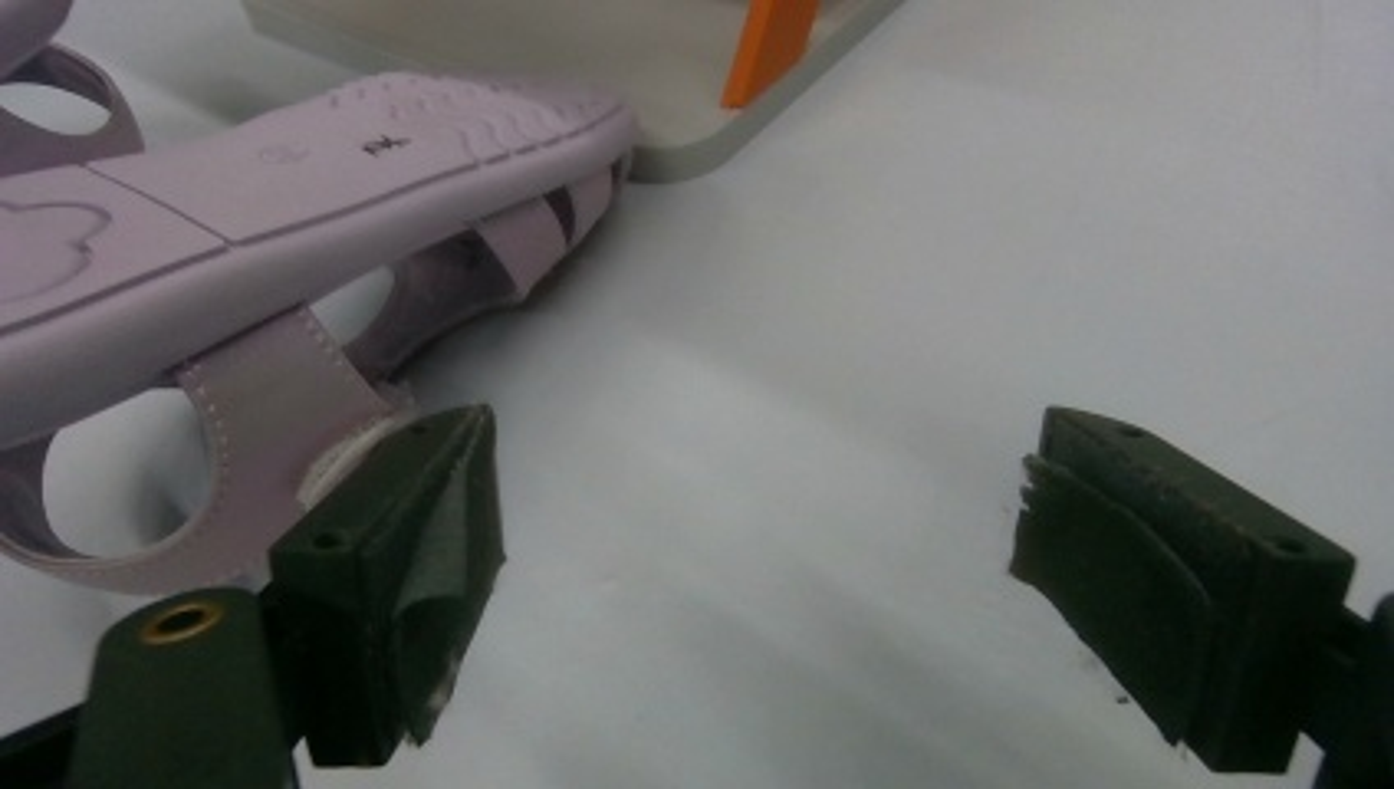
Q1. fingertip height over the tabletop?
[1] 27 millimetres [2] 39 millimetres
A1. [2]

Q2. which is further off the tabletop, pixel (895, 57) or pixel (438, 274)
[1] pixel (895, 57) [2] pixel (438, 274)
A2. [2]

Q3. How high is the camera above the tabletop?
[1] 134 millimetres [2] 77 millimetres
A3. [1]

